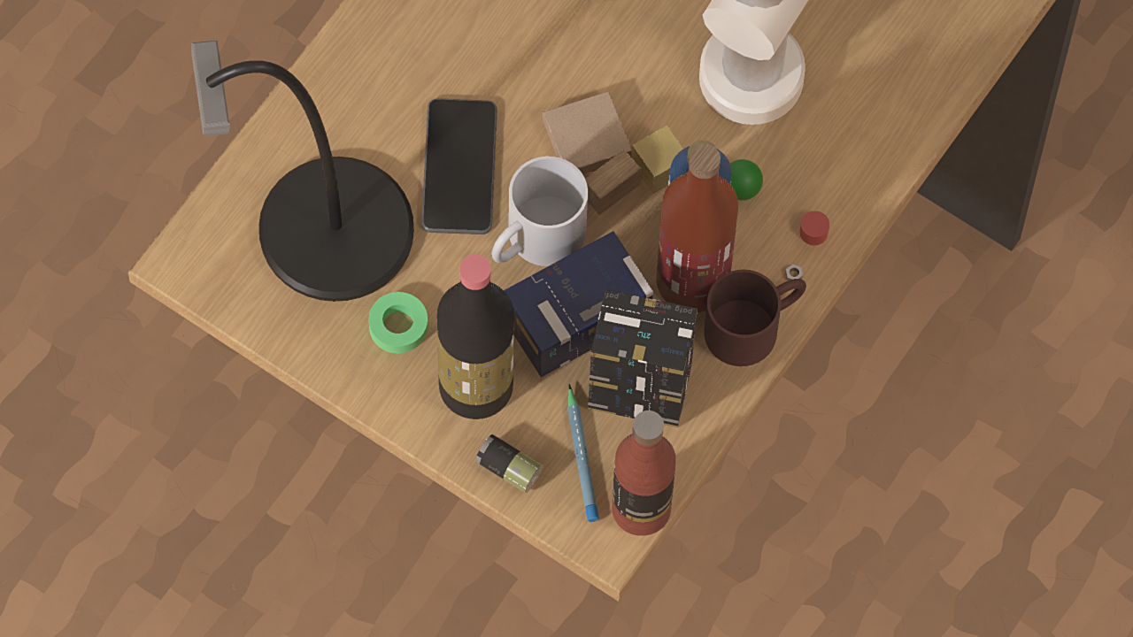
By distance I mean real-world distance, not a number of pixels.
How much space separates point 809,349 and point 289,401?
620 mm

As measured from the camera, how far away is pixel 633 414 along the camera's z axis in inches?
194.17

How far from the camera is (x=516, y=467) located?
4886mm

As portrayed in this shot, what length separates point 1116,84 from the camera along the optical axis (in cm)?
591.8

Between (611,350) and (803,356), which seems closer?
(611,350)

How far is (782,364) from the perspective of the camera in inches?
195.59

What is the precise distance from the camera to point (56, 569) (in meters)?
5.658

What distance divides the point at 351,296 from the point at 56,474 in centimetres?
84.5

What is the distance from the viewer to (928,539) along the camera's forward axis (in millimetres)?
5688

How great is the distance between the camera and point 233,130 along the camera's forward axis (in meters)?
5.877

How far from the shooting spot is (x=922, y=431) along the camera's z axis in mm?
5740

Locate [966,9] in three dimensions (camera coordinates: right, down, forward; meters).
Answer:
(0.422, -0.326, 5.126)

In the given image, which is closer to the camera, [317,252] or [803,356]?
[317,252]

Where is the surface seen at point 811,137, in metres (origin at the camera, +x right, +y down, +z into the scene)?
(0.255, -0.189, 5.067)

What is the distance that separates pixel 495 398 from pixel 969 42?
2.147 feet

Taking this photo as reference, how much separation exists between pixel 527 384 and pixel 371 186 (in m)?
0.267

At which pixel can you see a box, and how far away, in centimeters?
(641, 356), 479.9 centimeters
